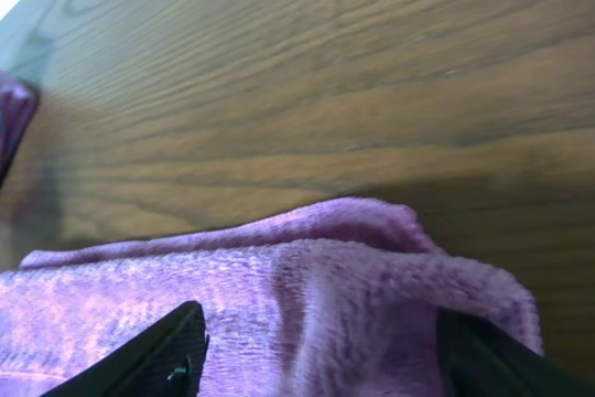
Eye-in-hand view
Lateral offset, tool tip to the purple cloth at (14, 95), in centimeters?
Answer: left: 29.1
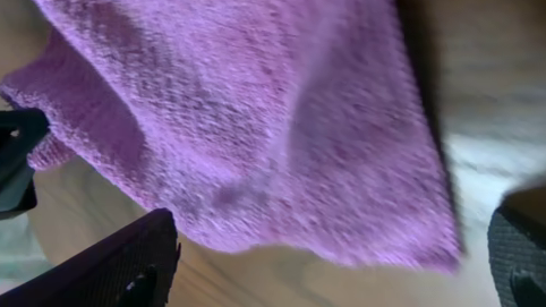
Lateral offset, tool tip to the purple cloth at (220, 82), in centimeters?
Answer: left: 4.6
